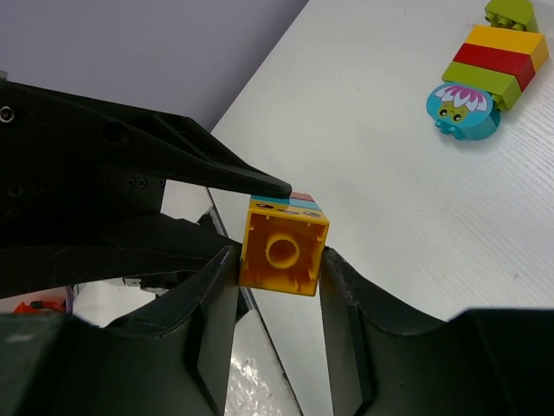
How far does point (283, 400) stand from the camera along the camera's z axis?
0.415 metres

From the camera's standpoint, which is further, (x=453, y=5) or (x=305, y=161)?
(x=305, y=161)

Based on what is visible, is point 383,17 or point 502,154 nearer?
point 502,154

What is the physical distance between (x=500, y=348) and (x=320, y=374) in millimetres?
400

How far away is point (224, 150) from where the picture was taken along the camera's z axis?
0.179 m

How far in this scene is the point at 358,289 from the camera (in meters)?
0.095

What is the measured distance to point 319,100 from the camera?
1.650ft

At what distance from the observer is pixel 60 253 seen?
14.2 cm

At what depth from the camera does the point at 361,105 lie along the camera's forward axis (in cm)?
44.8

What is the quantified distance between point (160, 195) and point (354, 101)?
33.3cm

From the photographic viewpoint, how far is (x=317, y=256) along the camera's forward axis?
141 millimetres

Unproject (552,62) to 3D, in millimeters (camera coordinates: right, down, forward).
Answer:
(246, -130, 313)

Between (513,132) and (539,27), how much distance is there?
105 mm

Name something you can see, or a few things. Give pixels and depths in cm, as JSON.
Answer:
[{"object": "yellow brick", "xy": [282, 249], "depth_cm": 14.2}]

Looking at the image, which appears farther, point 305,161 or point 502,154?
point 305,161

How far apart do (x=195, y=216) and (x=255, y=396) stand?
0.317 meters

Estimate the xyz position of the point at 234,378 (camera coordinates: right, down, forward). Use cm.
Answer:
(-5.7, 22.6, 47.5)

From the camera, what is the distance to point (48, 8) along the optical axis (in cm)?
48.7
